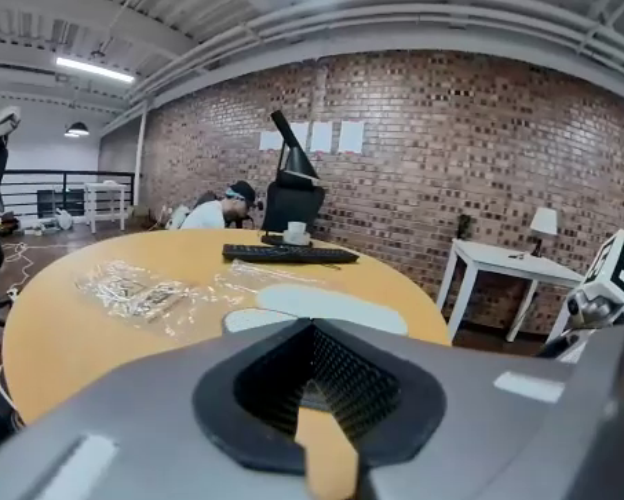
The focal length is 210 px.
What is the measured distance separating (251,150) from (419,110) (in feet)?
5.92

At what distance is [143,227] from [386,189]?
3850 millimetres

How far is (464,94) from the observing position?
118.6 cm

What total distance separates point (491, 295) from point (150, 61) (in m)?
5.56

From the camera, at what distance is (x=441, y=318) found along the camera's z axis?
0.41 metres

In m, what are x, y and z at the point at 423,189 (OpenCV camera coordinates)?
(0.920, -0.477, 1.540)

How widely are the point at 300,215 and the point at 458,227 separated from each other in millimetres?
1257

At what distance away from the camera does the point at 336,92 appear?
163.4 centimetres

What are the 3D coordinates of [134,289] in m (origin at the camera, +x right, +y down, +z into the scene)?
(-0.306, 0.079, 0.298)

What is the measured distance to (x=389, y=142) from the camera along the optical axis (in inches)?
61.54

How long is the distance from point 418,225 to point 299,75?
1.94 meters

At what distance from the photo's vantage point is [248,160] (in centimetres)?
222.1

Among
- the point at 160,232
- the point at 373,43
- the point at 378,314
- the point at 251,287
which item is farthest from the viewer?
the point at 373,43

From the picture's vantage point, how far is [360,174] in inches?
68.16

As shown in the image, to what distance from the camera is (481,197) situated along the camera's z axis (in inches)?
53.34

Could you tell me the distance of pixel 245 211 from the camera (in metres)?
1.46

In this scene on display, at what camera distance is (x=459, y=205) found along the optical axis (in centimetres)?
144.7

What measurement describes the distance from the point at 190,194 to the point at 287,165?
2729mm

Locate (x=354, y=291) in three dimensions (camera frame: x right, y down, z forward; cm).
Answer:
(10.4, 10.3, 50.8)

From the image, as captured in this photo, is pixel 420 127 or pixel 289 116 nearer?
pixel 420 127

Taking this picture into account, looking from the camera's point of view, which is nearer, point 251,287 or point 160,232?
point 251,287

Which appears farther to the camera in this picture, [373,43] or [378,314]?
[373,43]

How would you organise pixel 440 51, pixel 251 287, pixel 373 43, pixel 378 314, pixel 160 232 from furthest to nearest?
pixel 373 43, pixel 440 51, pixel 160 232, pixel 251 287, pixel 378 314
